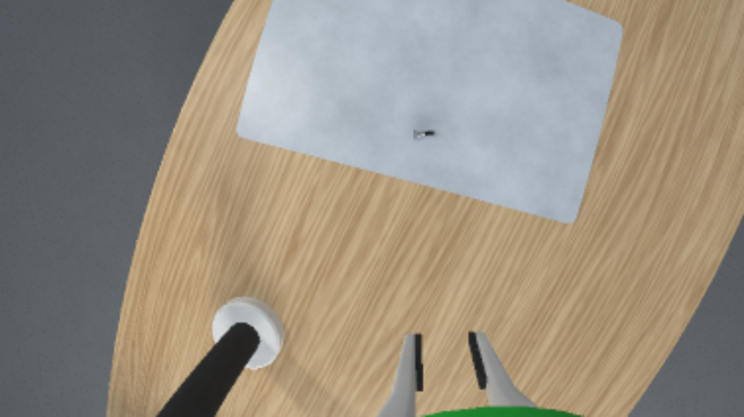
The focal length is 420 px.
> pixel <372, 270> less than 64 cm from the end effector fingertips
yes
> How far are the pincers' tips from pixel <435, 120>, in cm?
32.4 cm
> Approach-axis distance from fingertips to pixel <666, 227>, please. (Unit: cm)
31.4 cm
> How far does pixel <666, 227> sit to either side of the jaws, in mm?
right 306 mm
